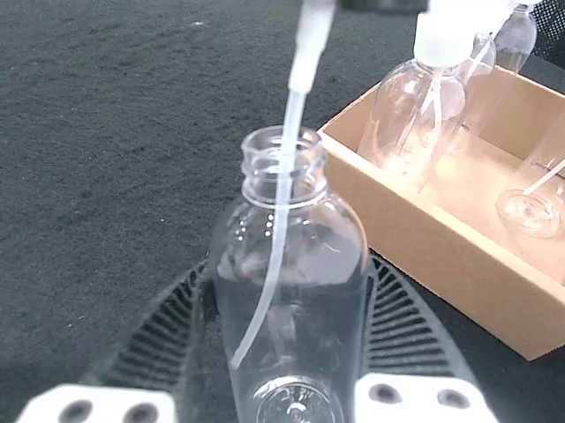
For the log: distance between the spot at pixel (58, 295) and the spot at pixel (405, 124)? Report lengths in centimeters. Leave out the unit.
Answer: 19.3
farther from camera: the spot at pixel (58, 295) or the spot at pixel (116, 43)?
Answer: spot at pixel (116, 43)
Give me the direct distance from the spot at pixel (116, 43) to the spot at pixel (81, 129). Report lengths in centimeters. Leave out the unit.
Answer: 10.6
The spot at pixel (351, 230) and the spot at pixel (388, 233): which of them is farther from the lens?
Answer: spot at pixel (388, 233)
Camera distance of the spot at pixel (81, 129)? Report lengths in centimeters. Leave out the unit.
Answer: 27.5
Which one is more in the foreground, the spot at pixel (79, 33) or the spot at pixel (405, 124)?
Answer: spot at pixel (405, 124)
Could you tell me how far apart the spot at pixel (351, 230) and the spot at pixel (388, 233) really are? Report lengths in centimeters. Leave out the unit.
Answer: 11.3
